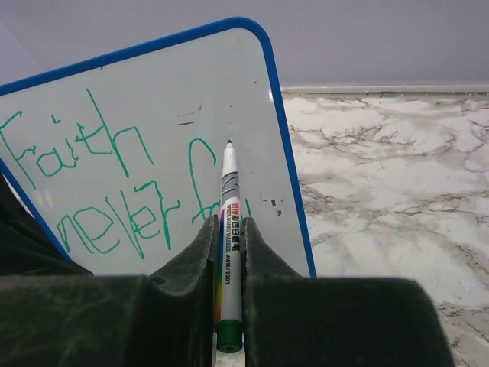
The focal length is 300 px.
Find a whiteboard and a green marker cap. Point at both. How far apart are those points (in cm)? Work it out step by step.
Whiteboard: at (114, 138), depth ≈ 20.6 cm
Green marker cap: at (228, 329), depth ≈ 9.0 cm
Difference in the image plane ≈ 11.5 cm
Depth difference = 20.6 − 9.0 = 11.6 cm
Straight-line distance = √(difference in the image plane² + depth difference²) = √(11.5² + 11.6²) = 16.3 cm
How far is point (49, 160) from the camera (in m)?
0.21
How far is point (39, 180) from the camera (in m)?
0.22
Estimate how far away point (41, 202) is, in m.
0.23
